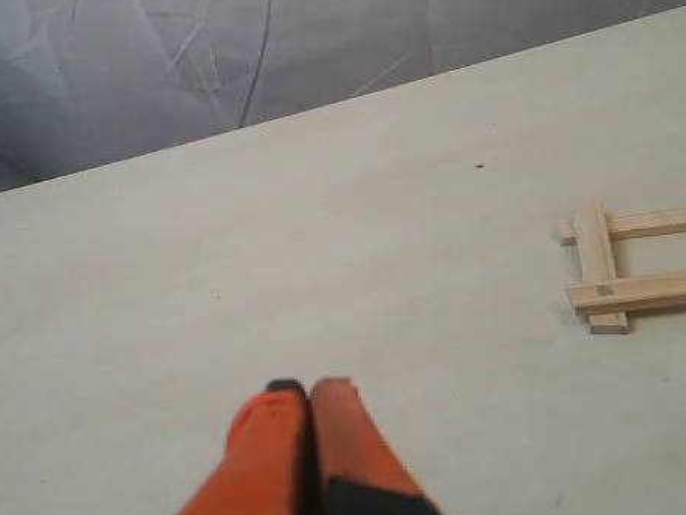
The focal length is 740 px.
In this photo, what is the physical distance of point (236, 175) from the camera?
606 mm

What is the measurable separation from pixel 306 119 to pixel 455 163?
0.577ft

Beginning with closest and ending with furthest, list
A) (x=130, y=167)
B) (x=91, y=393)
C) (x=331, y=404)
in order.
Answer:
1. (x=331, y=404)
2. (x=91, y=393)
3. (x=130, y=167)

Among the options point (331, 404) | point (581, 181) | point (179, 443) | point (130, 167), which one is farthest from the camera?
point (130, 167)

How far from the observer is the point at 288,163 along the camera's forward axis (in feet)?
2.005

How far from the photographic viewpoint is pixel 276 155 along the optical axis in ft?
2.062

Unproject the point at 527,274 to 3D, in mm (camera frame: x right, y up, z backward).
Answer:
(107, -10, -440)

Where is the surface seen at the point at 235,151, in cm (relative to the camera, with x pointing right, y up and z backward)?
(-9.5, 9.4, -64.7)

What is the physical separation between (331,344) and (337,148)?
0.253 meters

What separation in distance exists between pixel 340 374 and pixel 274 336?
5.3 centimetres

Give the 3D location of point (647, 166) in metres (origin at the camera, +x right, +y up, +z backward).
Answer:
(0.209, 0.063, -0.525)

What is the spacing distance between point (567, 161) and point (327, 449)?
1.612 feet

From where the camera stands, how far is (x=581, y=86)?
0.652 meters

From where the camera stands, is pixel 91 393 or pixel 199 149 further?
pixel 199 149

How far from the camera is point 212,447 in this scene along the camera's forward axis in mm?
360

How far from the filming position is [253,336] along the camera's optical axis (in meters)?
0.427

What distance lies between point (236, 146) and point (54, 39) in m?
0.249

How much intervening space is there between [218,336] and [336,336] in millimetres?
70

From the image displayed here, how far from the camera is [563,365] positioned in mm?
375

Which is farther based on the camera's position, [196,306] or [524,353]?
[196,306]

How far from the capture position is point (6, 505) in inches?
13.82

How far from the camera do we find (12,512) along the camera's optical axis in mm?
346

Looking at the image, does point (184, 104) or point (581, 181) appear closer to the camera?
point (581, 181)
